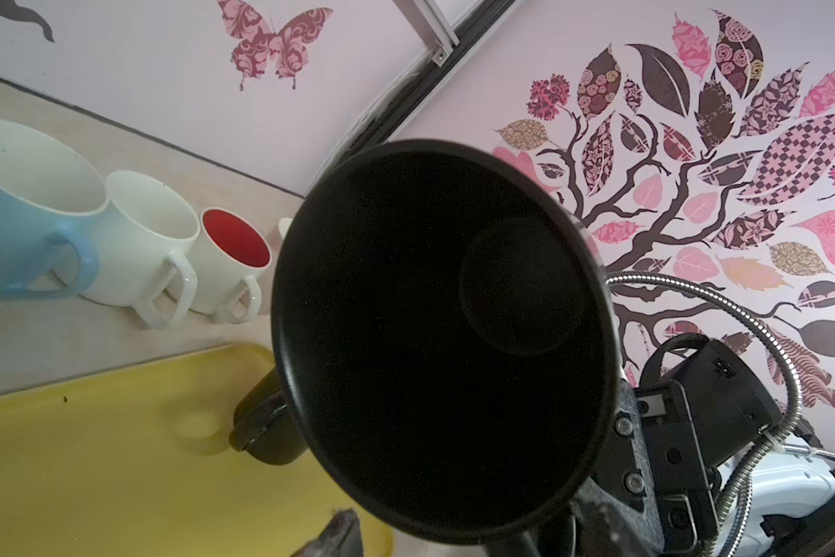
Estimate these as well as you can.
Measuring sideways from the mug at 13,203, which edge of the frame, left or right, could a ruler reach only in the longest distance?
Right

Which direction of camera yaw, right or left, would take the yellow tray at 65,544 farther from the middle of the image?
Right

